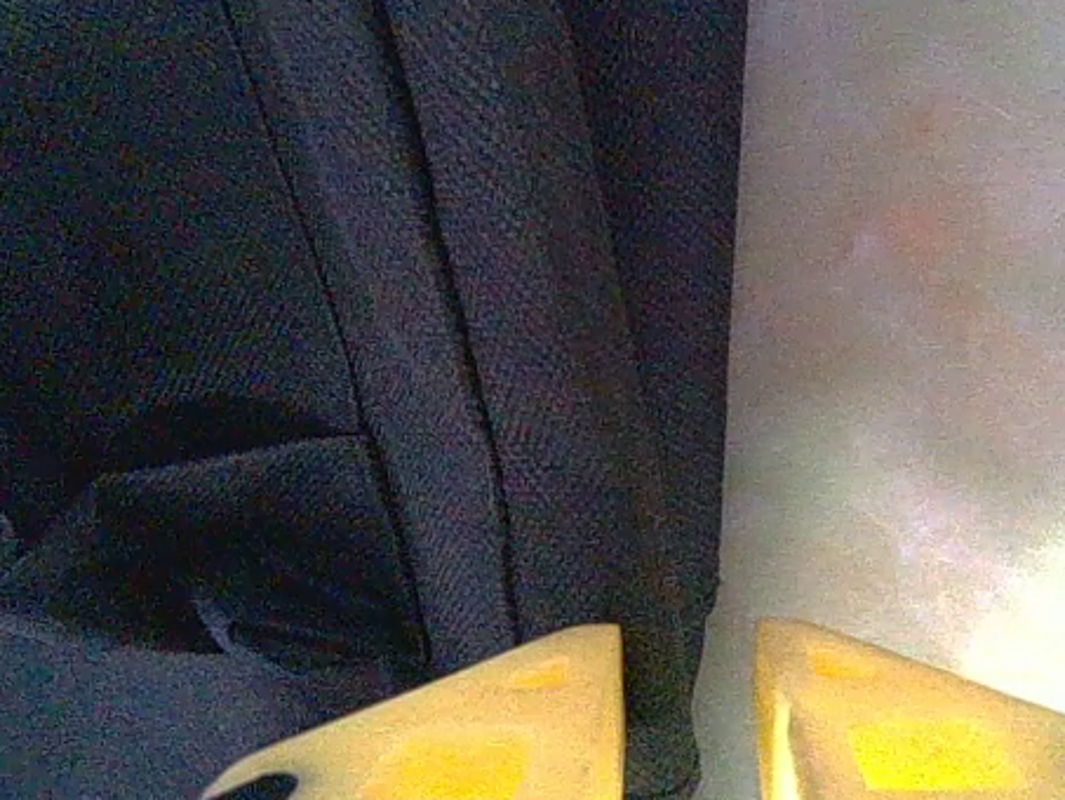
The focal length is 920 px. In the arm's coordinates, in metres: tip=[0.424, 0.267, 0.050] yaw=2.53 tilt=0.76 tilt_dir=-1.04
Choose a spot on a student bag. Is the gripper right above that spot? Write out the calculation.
Student bag: pixel (264, 210)
Where the gripper would land: (863, 553)
Gap right in the image ≈ -0.100 m
Gap up in the image ≈ 0.045 m
Image right, in the arm's axes = (cos(yaw), sin(yaw)) = (cos(2.53), sin(2.53)) = (-0.819, 0.574)
Image up, in the arm's axes = (-sin(yaw), cos(yaw)) = (-0.574, -0.819)
Move = gap right × image right + gap up × image up = -0.100 × (-0.819, 0.574) + 0.045 × (-0.574, -0.819) = (0.056, -0.094) m
New position = tip + move = (0.424, 0.267) + (0.056, -0.094) = (0.480, 0.173) m
Length of the move = √(0.056² + (-0.094)²) = 0.109 m
Lined up (within 0.02 m)? 0.109 ≥ 0.02, so no
